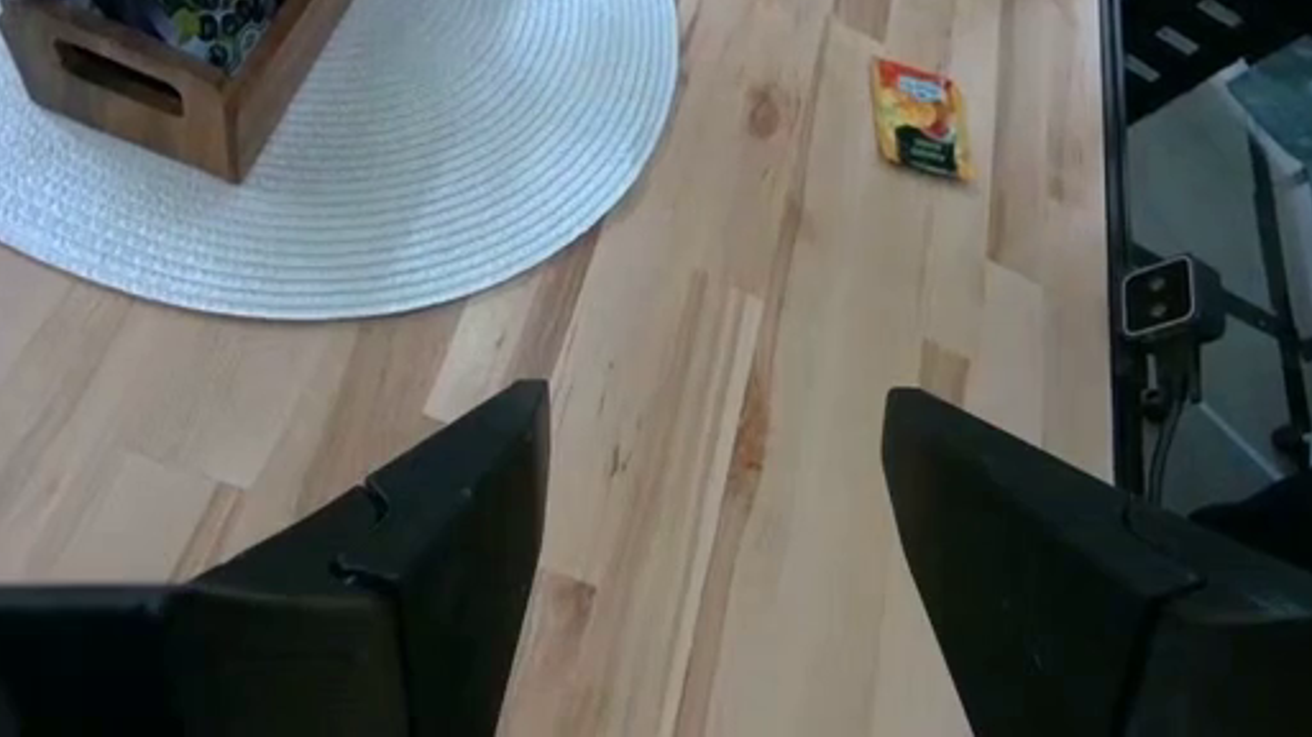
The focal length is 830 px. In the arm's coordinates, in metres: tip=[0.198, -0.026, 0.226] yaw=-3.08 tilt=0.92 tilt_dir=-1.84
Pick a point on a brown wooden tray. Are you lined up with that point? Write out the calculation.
Brown wooden tray: at (106, 75)
Spot straight below the gripper: (438, 623)
Error right in the picture: about -0.144 m
Error up in the picture: about 0.165 m
Picture right, in the arm's axes = (cos(yaw), sin(yaw)) = (cos(-3.08), sin(-3.08)) = (-0.998, -0.062)
Picture up, in the arm's axes = (-sin(yaw), cos(yaw)) = (0.062, -0.998)
Move = error right * picture right + error up * picture up = -0.144 * (-0.998, -0.062) + 0.165 * (0.062, -0.998) = (0.154, -0.156) m
Target = tip + move = (0.198, -0.026) + (0.154, -0.156) = (0.352, -0.182) m
Distance to move = sqrt(0.154^2 + (-0.156)^2) = 0.219 m
Lined up (within 0.02 m)? 0.219 >= 0.02, so no
